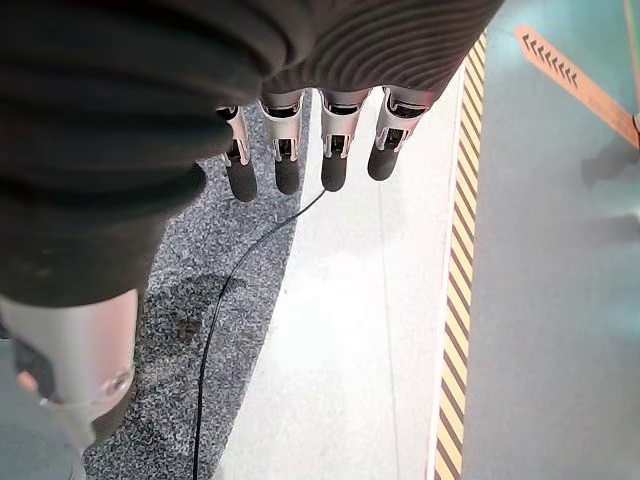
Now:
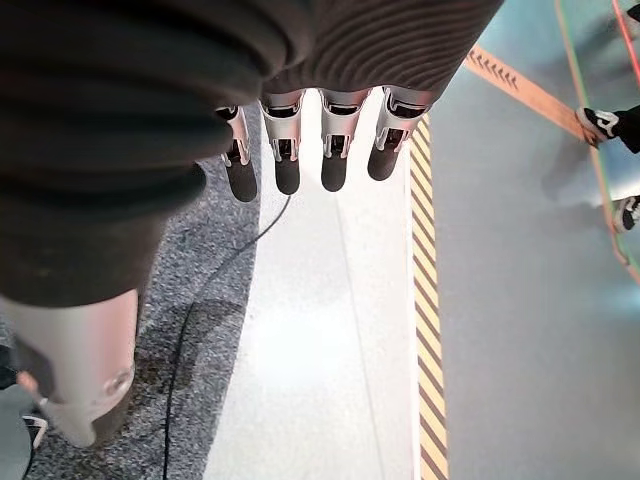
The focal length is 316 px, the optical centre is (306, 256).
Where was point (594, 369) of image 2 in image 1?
[619, 386]
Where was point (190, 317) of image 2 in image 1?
[228, 285]
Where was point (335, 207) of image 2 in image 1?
[377, 193]
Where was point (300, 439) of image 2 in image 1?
[322, 416]
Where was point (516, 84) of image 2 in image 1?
[576, 81]
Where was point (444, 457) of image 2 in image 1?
[459, 452]
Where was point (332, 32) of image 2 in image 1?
on the gripper
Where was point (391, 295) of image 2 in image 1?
[424, 287]
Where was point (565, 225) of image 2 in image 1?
[609, 235]
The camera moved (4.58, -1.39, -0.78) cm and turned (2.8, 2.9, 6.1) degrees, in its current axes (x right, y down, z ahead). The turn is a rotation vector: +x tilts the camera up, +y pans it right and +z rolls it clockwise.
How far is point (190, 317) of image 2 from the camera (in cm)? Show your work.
In image 1: (228, 285)
Lens distortion: small
Corrected for the turn = (228, 285) rotated by (-2.8, -2.9, -6.1) degrees = (215, 310)
Disparity in x = 215 - 190 = 25 px
Pixels from centre = 215 - 306 = -91 px
Depth = (focal length * move right - pixels from centre * move ahead) / disparity = (316 * 4.58 - (-91) * (-0.78)) / 25 = (1447.28 - 70.98) / 25 = 1376.3 / 25 = 55.1 cm
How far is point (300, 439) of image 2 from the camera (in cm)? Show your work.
In image 1: (322, 416)
Lens distortion: small
Corrected for the turn = (322, 416) rotated by (-2.8, -2.9, -6.1) degrees = (324, 434)
Disparity in x = 324 - 300 = 24 px
Pixels from centre = 324 - 306 = 18 px
Depth = (focal length * move right - pixels from centre * move ahead) / disparity = (316 * 4.58 - 18 * (-0.78)) / 24 = (1447.28 - (-14.04)) / 24 = 1461.32 / 24 = 60.9 cm
